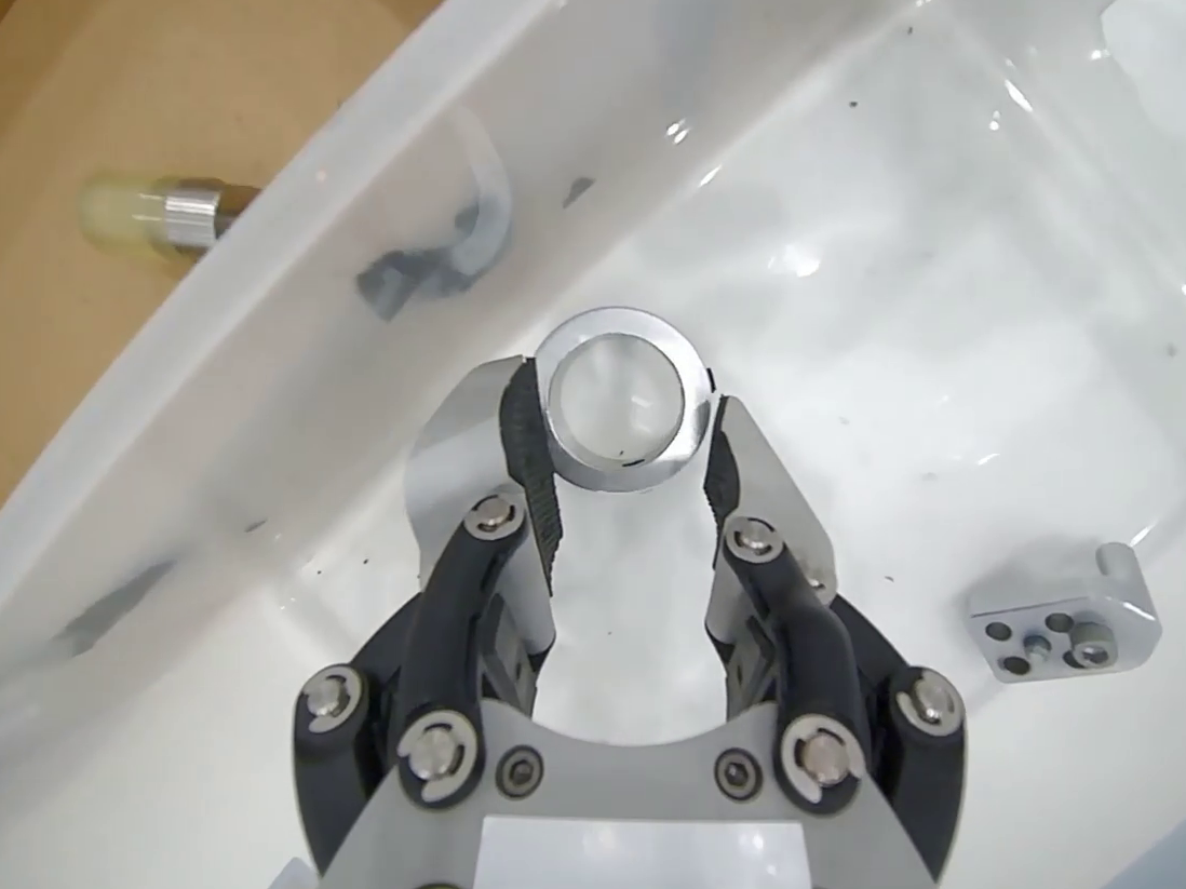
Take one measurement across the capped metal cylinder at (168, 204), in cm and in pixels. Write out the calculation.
Physical size ≈ 2.4 cm
Opposite edges: (167, 254), (169, 177)
Size in pixels = √((169 − 167)² + (254 − 177)²) = 77 px
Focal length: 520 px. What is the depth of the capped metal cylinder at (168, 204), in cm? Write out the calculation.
Distance from the camera = focal length × physical size ÷ size in pixels = 520 × 2.4 ÷ 77 = 16.2 cm
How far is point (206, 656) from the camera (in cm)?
15.8
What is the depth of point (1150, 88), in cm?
13.5
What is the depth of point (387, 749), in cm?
6.7
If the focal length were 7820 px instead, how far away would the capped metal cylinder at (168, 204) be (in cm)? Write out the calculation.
Distance from the camera = focal length × physical size ÷ size in pixels = 7820 × 2.4 ÷ 77 = 243.7 cm
